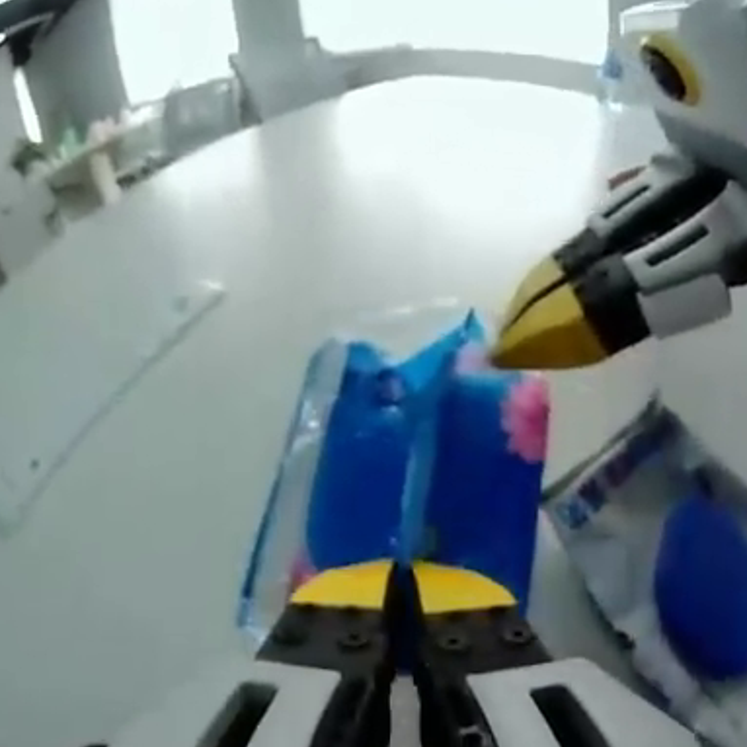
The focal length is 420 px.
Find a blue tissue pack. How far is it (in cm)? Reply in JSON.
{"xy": [414, 451], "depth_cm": 14.4}
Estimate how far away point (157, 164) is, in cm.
177.7
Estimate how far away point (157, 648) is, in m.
0.154
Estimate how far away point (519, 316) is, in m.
0.162
